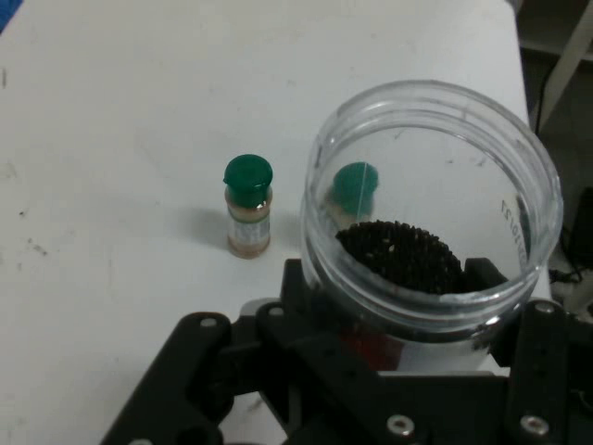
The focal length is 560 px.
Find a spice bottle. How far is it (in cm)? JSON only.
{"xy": [247, 173], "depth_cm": 41.9}
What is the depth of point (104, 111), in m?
0.58
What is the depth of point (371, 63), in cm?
64.7
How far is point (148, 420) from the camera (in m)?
0.10
